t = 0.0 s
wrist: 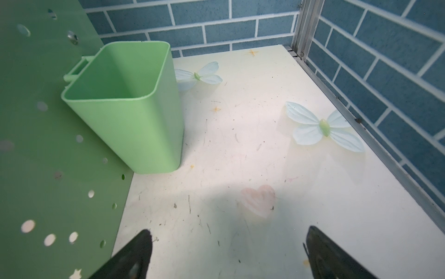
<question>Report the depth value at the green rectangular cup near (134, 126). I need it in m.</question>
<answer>0.122</answer>
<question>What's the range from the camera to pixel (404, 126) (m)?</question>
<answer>0.227</answer>
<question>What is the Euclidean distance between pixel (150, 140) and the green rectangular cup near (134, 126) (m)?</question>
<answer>0.020</answer>
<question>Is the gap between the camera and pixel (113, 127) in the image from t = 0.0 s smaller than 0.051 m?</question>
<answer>no</answer>
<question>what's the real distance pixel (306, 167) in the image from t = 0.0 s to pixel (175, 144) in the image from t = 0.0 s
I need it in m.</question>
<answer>0.155</answer>
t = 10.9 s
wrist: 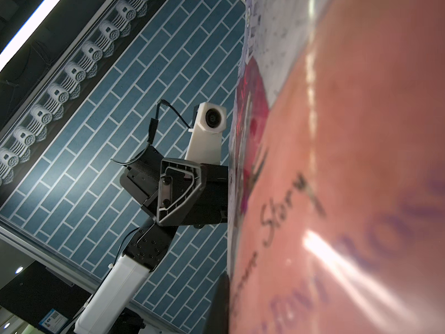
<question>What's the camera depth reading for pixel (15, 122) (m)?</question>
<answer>0.605</answer>
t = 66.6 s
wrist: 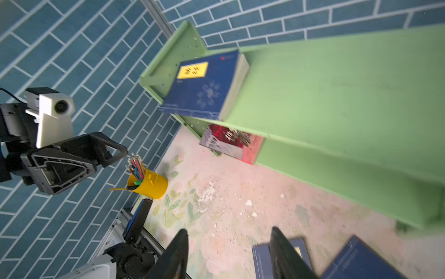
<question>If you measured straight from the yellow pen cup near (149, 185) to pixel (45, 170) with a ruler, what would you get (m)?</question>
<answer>0.387</answer>
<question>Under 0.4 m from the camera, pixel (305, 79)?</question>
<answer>yes</answer>
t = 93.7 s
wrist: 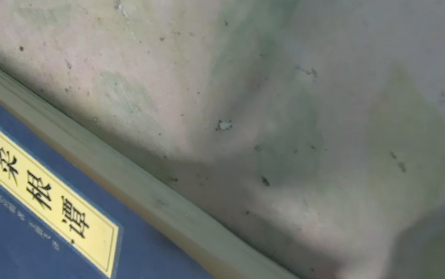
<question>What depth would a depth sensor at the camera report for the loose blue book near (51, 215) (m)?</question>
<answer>0.141</answer>
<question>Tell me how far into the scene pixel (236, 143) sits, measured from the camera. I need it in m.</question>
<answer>0.112</answer>
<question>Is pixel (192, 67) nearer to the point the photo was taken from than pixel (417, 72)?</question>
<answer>no</answer>
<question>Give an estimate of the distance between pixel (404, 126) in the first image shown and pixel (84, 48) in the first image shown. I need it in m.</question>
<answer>0.396</answer>
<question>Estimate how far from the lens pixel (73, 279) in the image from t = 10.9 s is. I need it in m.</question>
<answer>0.614</answer>
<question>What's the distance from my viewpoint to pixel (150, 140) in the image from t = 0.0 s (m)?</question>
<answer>0.139</answer>
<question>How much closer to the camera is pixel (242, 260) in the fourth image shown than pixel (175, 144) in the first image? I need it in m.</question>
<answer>0.059</answer>
